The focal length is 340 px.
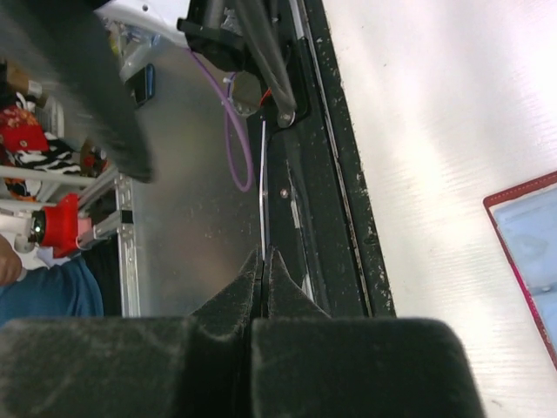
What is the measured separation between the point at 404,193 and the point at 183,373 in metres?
0.335

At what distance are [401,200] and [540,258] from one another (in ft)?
0.406

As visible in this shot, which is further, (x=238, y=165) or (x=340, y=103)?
(x=238, y=165)

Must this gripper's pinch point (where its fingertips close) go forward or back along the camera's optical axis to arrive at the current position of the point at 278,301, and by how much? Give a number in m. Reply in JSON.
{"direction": "back", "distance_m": 0.061}

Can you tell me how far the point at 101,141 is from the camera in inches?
3.97

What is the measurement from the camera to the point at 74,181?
1.820 meters

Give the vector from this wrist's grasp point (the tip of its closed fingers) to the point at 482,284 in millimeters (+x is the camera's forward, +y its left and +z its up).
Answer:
(139, -178, -43)

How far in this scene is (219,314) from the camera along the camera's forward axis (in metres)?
0.079

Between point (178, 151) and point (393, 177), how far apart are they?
1.384 ft

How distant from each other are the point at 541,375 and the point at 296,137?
1.109 feet

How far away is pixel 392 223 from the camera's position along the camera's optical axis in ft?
1.139

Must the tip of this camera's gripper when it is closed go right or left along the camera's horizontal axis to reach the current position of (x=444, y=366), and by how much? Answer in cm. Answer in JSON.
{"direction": "right", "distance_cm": 2.1}

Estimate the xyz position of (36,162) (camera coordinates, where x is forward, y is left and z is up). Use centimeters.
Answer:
(173.3, 125.2, 24.9)

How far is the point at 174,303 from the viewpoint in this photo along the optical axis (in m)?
0.607

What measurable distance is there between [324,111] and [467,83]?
0.162 m

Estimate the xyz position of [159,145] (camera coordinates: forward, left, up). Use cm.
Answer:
(68.1, 24.2, 13.0)

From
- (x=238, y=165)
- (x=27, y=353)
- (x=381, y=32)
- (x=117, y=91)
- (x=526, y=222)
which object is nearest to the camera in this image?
(x=27, y=353)

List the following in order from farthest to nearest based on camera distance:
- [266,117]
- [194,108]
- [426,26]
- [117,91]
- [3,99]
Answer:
[3,99], [194,108], [266,117], [426,26], [117,91]

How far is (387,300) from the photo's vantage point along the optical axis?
34.6cm

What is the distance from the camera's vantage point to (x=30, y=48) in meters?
0.088

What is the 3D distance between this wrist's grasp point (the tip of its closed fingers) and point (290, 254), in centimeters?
28.6

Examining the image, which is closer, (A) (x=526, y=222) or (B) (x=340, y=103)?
(A) (x=526, y=222)

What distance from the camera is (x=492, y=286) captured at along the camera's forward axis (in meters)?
0.283

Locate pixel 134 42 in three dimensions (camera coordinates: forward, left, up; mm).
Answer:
(794, 344, 396)

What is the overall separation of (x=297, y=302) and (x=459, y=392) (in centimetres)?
5.9

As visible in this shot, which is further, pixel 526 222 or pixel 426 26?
pixel 426 26

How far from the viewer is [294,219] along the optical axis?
1.411 feet
